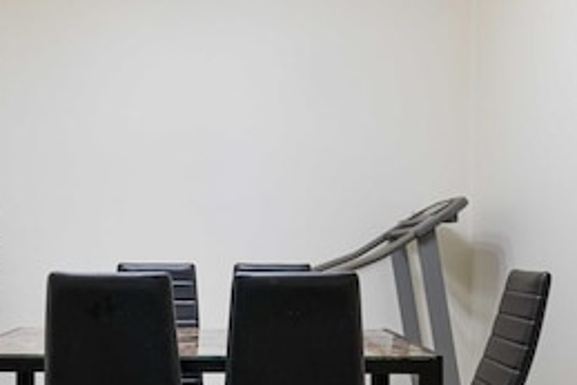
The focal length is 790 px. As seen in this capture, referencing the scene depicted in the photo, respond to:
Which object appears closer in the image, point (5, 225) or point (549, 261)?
point (549, 261)

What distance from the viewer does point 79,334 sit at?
5.99 ft

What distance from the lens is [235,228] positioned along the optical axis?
13.9 ft

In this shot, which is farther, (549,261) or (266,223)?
(266,223)

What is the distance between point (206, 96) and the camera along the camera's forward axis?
430 centimetres

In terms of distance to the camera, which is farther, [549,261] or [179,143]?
[179,143]

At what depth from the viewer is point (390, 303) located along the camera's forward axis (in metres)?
4.31

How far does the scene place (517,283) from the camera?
2382 mm

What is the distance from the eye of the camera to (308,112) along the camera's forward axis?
4346 mm

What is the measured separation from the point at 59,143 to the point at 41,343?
2175 millimetres

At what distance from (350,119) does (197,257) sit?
1110 mm

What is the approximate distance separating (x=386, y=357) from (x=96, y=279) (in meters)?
0.78

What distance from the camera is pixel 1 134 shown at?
13.7 feet

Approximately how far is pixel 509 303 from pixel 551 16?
155 cm

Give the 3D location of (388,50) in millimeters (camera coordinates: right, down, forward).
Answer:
(521, -752, 4416)

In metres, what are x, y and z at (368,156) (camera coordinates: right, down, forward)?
(0.42, -0.18, 4.35)

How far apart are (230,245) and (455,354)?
1.28 metres

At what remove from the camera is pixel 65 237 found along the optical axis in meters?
4.16

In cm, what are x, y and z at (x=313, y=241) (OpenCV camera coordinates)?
(12, 27, 429)

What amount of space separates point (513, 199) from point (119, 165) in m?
2.00

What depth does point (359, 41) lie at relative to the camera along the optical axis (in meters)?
4.40
